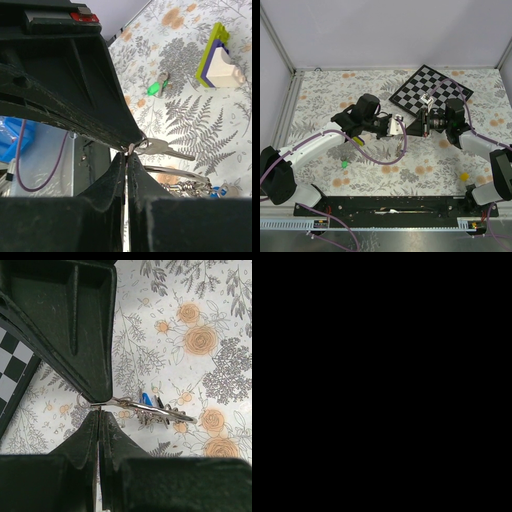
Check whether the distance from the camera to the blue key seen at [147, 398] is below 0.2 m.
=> nope
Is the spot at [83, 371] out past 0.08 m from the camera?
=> yep
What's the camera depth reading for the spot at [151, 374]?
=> The distance between the lens and the spot at [151, 374] is 0.321 m.
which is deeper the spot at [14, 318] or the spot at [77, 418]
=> Of the spot at [14, 318] and the spot at [77, 418], the one sitting further away is the spot at [77, 418].
